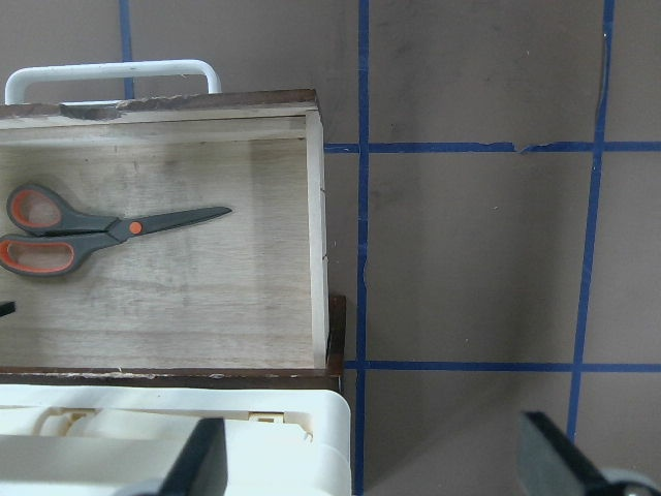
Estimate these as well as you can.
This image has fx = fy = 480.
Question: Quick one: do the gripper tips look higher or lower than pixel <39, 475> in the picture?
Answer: higher

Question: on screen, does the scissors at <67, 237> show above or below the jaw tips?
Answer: above

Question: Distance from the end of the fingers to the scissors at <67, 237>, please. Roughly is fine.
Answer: 34 cm

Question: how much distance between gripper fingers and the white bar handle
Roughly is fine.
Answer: 37 cm

